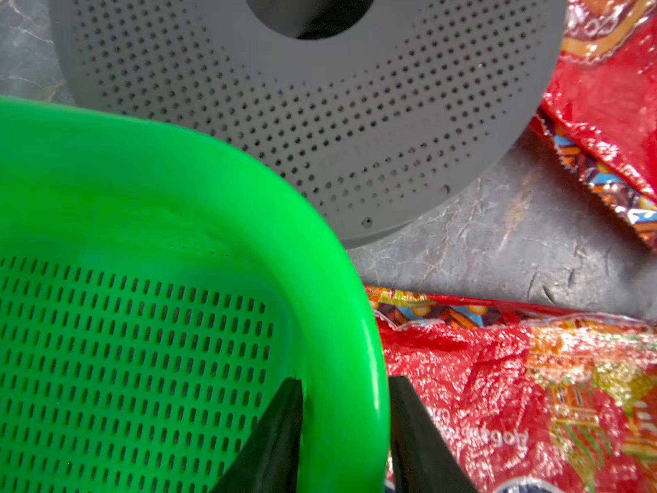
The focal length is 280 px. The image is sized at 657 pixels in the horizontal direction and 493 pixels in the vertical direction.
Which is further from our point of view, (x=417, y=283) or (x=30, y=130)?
(x=417, y=283)

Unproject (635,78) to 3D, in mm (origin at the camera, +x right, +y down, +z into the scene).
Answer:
(162, -83, 135)

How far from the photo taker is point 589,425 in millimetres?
122

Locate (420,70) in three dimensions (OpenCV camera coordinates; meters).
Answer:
(0.037, -0.066, 0.108)

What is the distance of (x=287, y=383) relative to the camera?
0.08m

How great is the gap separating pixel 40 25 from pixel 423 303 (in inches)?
11.22

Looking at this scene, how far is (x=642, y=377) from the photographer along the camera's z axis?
122mm

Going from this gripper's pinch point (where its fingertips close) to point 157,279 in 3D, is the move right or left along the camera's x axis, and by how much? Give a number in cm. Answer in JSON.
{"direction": "left", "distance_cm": 8.5}

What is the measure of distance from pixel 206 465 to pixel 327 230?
0.11 meters

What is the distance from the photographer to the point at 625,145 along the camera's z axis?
136mm

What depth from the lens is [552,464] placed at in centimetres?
12.0

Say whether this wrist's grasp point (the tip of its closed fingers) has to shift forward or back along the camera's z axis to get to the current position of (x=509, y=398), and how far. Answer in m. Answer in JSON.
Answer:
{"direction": "forward", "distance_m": 0.030}

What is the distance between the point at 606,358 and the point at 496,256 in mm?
64

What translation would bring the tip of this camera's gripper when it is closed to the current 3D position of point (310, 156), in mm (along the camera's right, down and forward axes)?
(-11, -81, 10)

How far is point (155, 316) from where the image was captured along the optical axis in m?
0.13

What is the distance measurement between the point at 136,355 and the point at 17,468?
0.210 ft

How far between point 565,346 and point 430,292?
0.07 meters

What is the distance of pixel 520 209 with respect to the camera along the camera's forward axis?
0.16 metres

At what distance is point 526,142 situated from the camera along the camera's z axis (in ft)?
0.52

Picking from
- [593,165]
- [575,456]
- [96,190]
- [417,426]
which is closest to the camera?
[417,426]

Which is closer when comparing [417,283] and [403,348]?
[403,348]

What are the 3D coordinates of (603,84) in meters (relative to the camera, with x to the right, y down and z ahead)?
(0.145, -0.080, 0.136)

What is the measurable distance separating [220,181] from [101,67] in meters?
0.09

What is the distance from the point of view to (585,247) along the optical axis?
0.15 meters

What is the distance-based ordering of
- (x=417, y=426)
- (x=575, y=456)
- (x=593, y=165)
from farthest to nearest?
1. (x=593, y=165)
2. (x=575, y=456)
3. (x=417, y=426)

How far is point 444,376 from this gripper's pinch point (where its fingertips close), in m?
0.06

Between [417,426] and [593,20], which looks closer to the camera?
[417,426]
